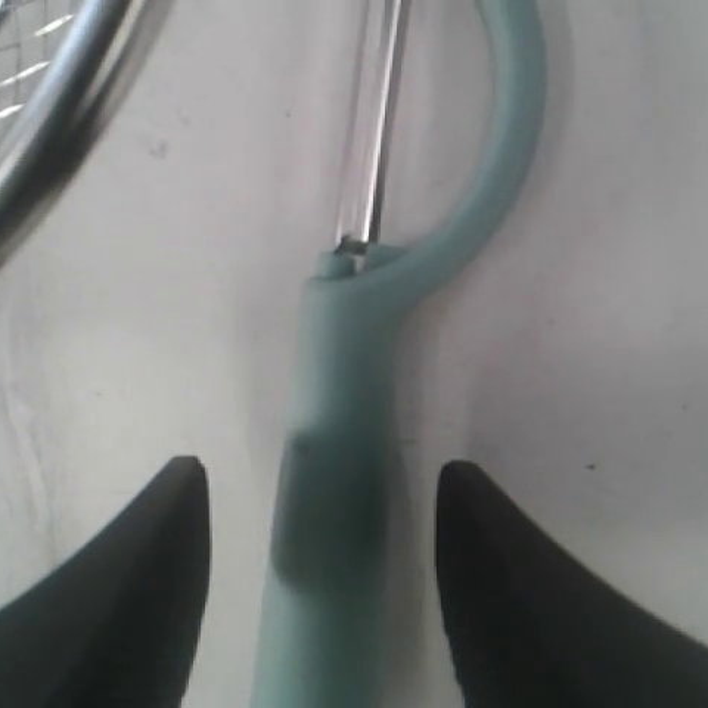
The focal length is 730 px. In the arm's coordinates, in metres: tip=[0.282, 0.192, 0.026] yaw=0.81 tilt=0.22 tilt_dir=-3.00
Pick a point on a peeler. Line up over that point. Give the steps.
Peeler: at (335, 429)
Going straight down, the gripper lands at: (329, 526)
Gap right in the image ≈ 0.000 m
Gap up in the image ≈ 0.015 m
Image right, in the arm's axes = (cos(yaw), sin(yaw)) = (cos(0.81), sin(0.81)) = (0.689, 0.724)
Image up, in the arm's axes = (-sin(yaw), cos(yaw)) = (-0.724, 0.689)
Move = gap right × image right + gap up × image up = 0.000 × (0.689, 0.724) + 0.015 × (-0.724, 0.689) = (-0.011, 0.010) m
Target = tip + move = (0.282, 0.192) + (-0.011, 0.010) = (0.271, 0.202) m
Distance to move = √((-0.011)² + 0.010²) = 0.015 m
Lined up before moving (within 0.02 m)? 0.015 < 0.02, so yes
